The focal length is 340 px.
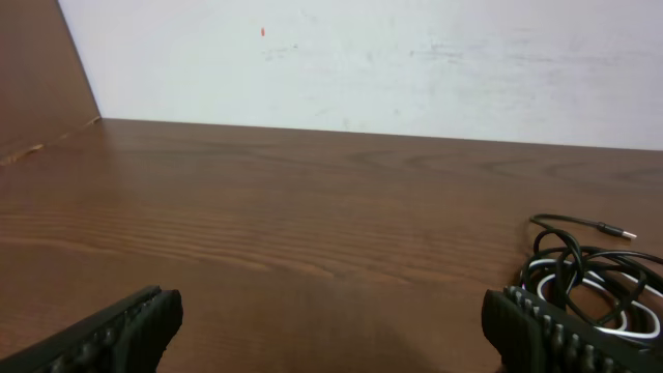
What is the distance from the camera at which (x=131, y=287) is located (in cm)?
30.6

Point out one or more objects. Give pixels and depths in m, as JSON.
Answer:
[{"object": "white wall", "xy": [415, 62], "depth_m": 0.534}, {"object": "brown side panel", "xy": [37, 72], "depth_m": 0.536}]

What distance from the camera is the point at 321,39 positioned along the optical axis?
1.752 ft

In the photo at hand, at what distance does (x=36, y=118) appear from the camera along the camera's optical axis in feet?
1.781

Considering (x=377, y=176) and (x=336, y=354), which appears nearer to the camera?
(x=336, y=354)

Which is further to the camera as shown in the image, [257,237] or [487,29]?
[487,29]

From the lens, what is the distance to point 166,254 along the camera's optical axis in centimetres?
34.3

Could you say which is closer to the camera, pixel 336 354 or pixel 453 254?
pixel 336 354

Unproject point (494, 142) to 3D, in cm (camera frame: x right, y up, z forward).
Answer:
(27.8, 7.7, 58.1)

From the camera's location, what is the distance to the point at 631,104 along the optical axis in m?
0.527

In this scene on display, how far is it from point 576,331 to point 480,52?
1.757ft

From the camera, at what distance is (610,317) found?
0.266 m

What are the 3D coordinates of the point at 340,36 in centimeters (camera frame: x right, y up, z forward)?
(1.0, 23.6, 52.8)

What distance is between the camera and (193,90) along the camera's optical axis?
1.998 ft

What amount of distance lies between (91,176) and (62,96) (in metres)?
0.221

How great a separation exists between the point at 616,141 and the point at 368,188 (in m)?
0.448

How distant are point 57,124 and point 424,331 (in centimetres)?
67.0

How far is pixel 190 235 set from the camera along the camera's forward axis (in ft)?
1.209
